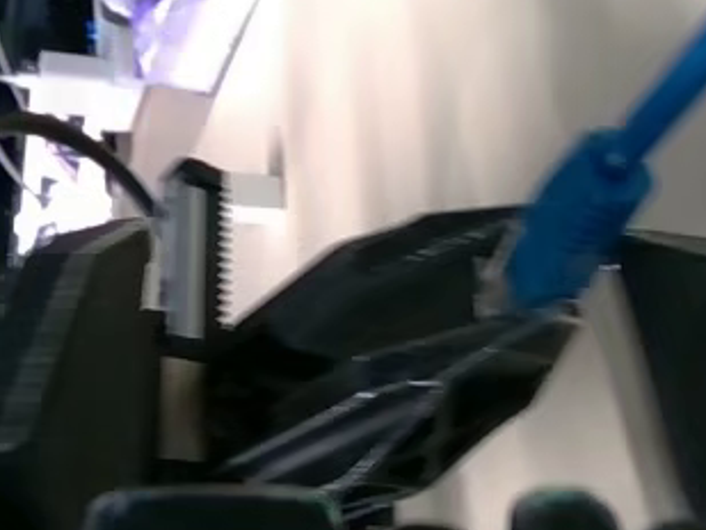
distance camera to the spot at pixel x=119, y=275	112 mm.
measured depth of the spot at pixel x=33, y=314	76 mm.
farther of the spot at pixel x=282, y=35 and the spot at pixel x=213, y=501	The spot at pixel x=282, y=35.
